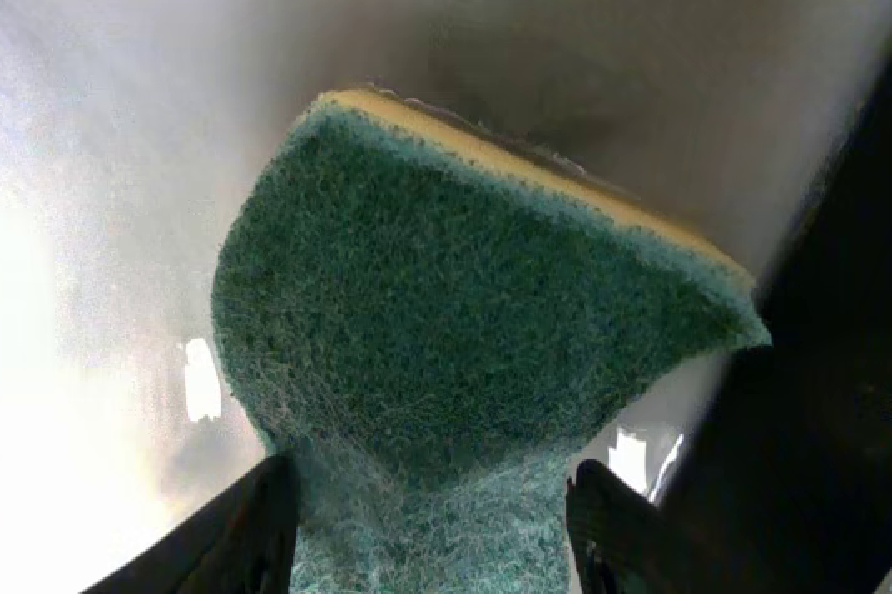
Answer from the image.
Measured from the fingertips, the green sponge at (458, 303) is 4.1 cm away.
